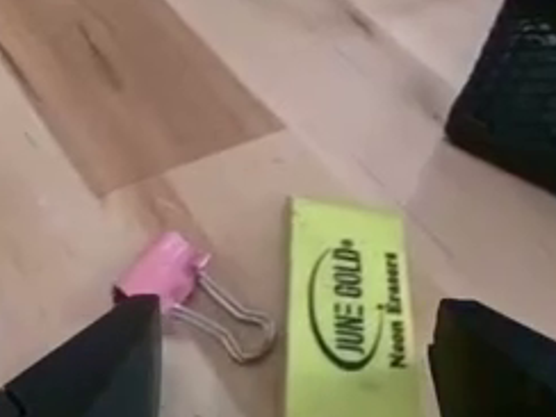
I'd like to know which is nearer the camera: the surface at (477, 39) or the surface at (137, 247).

the surface at (137, 247)

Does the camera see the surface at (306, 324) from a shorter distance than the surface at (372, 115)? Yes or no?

yes

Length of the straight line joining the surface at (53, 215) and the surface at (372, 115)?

0.072 m

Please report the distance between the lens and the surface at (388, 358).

0.113 m

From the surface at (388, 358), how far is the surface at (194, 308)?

0.032 m

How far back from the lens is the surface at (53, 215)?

0.129 m

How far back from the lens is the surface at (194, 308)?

0.121 m

